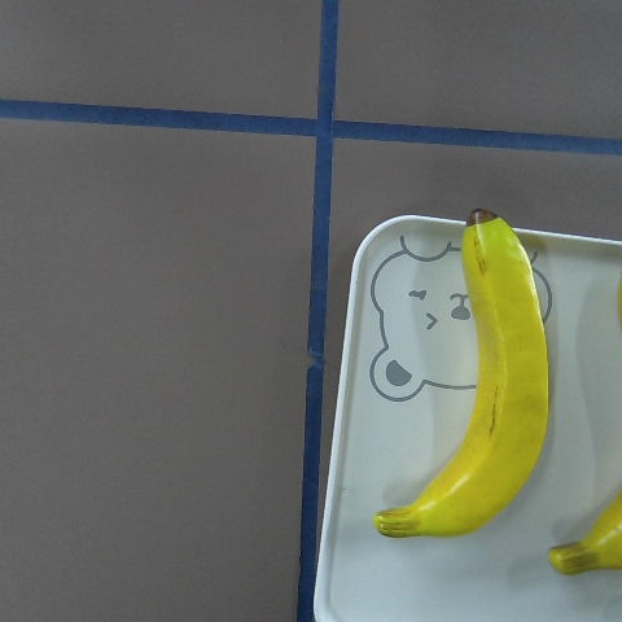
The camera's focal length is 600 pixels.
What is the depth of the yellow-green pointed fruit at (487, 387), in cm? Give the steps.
True size: about 16.4 cm
Endpoints: (441, 535), (528, 258)
Size in pixels = sqrt((528 - 441)^2 + (535 - 258)^2) = 290 px
Depth = focal length * true size / size in pixels = 600 * 16.4 / 290 = 33.9 cm
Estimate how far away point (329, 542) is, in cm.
36.0
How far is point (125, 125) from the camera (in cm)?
34.0
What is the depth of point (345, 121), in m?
0.35
